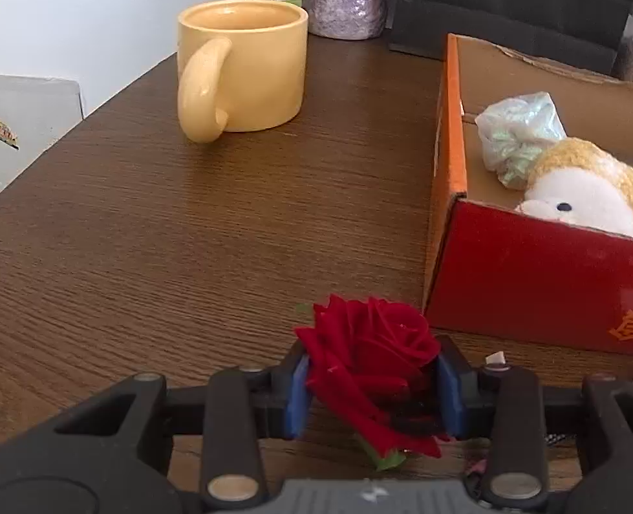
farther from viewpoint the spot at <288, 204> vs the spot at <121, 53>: The spot at <121, 53>.
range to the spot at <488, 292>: 19 centimetres.
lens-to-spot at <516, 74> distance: 33 centimetres.
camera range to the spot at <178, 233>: 25 centimetres.
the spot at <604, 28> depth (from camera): 41 centimetres.
